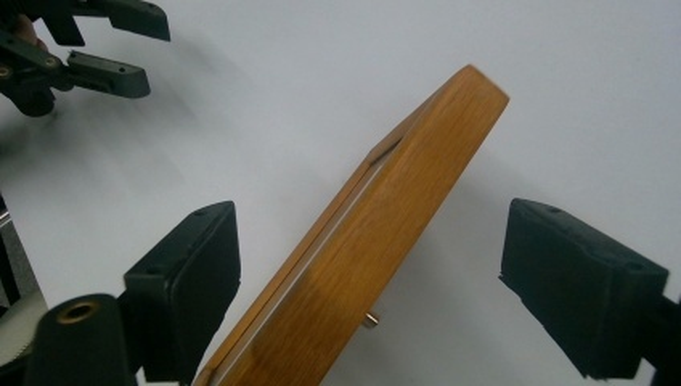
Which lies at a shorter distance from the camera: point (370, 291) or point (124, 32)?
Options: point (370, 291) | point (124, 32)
point (370, 291)
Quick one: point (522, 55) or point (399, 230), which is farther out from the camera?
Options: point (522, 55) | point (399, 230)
point (522, 55)
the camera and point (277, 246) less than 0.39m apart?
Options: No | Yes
Yes
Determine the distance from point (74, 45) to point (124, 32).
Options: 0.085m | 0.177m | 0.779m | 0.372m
0.085m
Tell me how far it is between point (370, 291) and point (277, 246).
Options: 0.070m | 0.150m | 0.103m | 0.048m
0.150m
